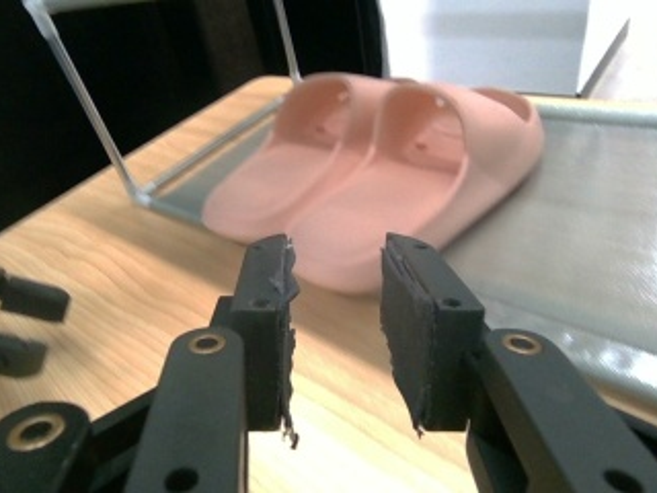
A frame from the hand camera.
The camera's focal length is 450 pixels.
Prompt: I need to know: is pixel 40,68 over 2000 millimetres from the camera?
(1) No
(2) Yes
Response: 1

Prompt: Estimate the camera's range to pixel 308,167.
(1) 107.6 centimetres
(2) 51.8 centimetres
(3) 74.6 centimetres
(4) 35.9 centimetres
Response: 4

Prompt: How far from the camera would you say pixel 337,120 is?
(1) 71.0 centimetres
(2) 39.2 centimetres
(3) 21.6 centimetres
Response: 2

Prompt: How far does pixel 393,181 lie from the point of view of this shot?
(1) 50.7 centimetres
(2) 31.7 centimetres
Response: 2

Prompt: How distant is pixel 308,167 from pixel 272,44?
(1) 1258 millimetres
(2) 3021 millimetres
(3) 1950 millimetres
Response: 1

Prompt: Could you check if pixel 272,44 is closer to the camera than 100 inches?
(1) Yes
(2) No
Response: 1

